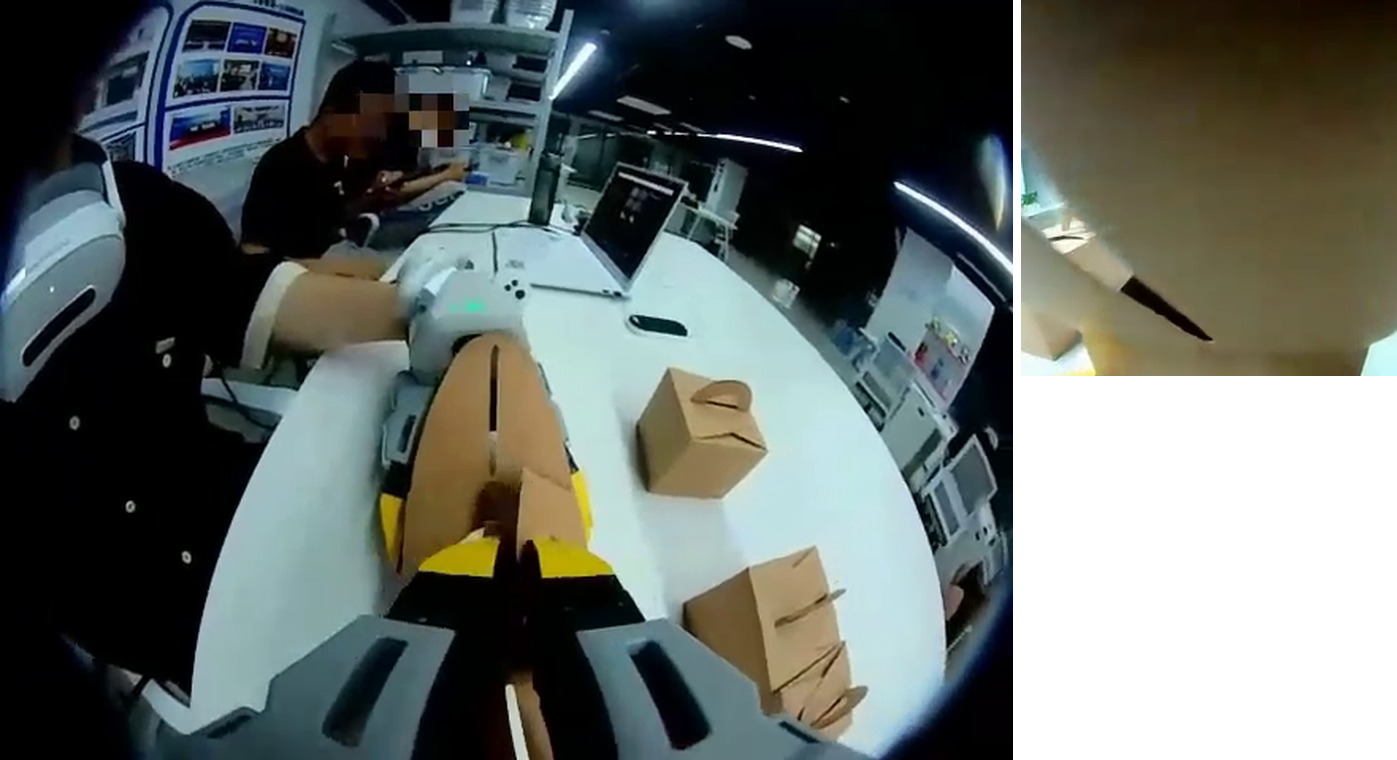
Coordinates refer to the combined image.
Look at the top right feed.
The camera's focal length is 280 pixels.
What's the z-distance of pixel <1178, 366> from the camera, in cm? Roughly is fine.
7 cm

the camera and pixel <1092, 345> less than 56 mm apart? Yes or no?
No

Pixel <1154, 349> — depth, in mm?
69 mm

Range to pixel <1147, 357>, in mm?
70 mm

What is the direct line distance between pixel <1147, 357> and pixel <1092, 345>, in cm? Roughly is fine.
2 cm

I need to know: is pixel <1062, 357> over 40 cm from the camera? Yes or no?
No

